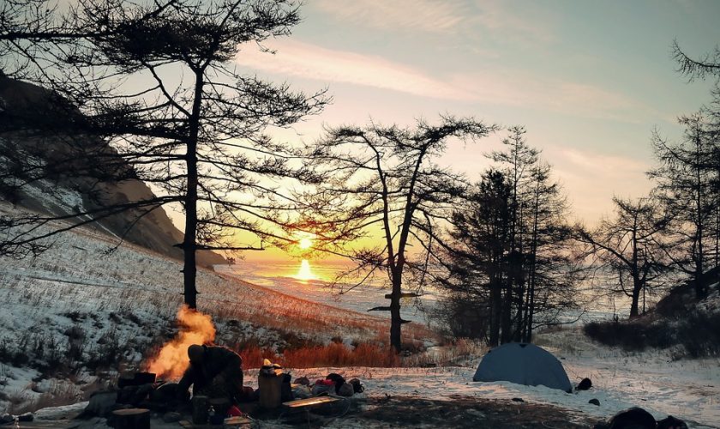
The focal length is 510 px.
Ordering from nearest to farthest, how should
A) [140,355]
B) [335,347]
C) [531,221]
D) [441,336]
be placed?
1. [140,355]
2. [335,347]
3. [531,221]
4. [441,336]

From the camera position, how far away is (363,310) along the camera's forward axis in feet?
178

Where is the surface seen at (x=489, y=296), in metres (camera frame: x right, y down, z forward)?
(5.78, 3.67, 22.69)

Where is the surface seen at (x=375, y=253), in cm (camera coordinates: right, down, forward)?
(58, 142, 1850)

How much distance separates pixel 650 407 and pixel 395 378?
5.61 metres

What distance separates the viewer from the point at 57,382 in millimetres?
11734

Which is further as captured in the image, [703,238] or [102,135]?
[703,238]

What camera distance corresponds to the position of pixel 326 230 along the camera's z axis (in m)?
15.8

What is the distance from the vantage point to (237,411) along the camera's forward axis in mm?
8609

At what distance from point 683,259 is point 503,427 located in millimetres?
24424

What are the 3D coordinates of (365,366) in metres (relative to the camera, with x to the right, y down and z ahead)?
(0.17, 4.69, 15.61)

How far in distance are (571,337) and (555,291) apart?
824cm

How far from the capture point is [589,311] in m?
56.6

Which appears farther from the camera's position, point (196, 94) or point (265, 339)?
point (265, 339)

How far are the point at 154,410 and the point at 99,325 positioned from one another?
353 inches

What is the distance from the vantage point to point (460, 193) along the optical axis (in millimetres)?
18391

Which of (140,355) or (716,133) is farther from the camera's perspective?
(716,133)

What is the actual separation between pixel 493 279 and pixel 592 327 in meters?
11.1

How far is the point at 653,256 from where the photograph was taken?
32.3 metres

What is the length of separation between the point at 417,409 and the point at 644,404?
18.0 ft

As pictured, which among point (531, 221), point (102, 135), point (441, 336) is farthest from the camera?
point (441, 336)

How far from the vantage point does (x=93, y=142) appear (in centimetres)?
1235

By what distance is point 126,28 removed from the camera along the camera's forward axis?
8.02 metres
